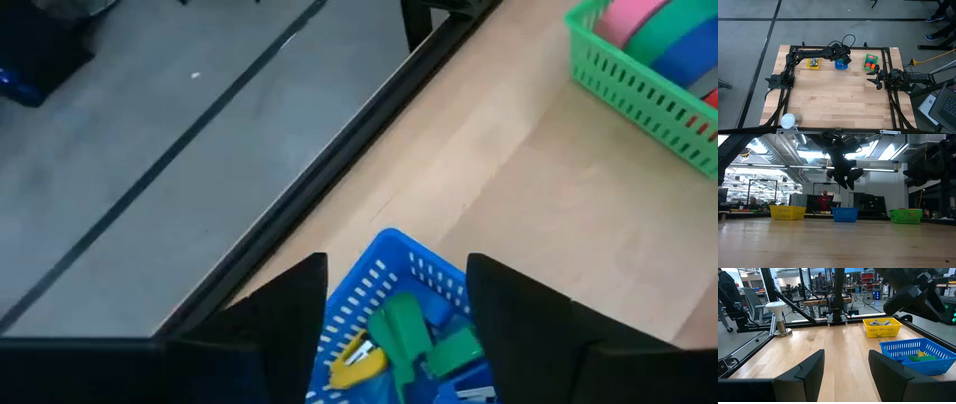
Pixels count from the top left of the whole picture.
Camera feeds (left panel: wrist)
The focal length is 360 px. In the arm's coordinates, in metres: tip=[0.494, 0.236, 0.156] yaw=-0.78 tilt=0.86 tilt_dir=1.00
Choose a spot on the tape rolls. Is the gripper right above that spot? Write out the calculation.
Tape rolls: pixel (646, 17)
Where the gripper would land: (429, 335)
Gap right in the picture ~ 0.156 m
Gap up in the picture ~ 0.178 m
Picture right, in the arm's axes = (cos(yaw), sin(yaw)) = (cos(-0.78), sin(-0.78)) = (0.711, -0.703)
Picture up, in the arm's axes = (-sin(yaw), cos(yaw)) = (0.703, 0.711)
Move = gap right * picture right + gap up * picture up = 0.156 * (0.711, -0.703) + 0.178 * (0.703, 0.711) = (0.236, 0.017) m
Goal = tip + move = (0.494, 0.236) + (0.236, 0.017) = (0.730, 0.253) m
Distance to move = sqrt(0.236**2 + 0.017**2) = 0.237 m
Lined up (within 0.02 m)? 0.237 >= 0.02, so no
